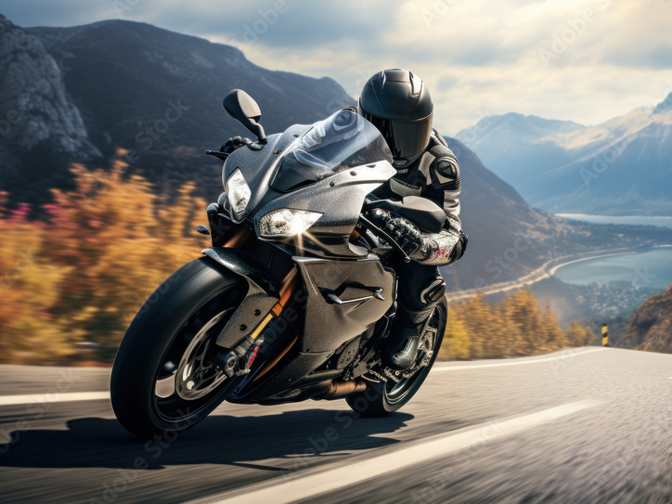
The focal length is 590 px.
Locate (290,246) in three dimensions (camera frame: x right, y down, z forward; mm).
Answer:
(-200, -25, 2682)

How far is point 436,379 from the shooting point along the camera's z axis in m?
5.47

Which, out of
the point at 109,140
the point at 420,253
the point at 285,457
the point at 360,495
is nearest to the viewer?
the point at 360,495

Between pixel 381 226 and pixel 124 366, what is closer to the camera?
pixel 124 366

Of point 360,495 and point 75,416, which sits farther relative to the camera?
point 75,416

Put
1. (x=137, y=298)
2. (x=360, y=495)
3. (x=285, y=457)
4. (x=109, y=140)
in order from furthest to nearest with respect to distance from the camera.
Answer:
(x=109, y=140) > (x=137, y=298) > (x=285, y=457) > (x=360, y=495)

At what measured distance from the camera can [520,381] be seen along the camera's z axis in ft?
18.5

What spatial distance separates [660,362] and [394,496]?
8.71 meters

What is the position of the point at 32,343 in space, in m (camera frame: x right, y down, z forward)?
(-2.33, 0.71, 4.73)

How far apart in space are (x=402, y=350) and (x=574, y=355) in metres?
6.49

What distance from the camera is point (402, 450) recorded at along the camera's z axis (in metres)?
2.91

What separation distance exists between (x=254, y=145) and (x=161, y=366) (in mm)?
1184

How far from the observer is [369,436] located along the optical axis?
3.27m

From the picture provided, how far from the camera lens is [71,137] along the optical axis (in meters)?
62.5

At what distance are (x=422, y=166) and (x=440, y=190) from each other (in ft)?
0.68

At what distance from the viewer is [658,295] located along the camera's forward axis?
75.2m

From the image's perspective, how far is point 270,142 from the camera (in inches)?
120

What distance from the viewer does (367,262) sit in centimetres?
309

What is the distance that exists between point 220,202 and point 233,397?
93 centimetres

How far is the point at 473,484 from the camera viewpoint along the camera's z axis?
2.43 meters

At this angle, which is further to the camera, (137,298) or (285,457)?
(137,298)

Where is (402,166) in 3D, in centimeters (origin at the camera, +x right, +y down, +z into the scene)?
(42, -54, 372)

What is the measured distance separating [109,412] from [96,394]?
1.32 feet
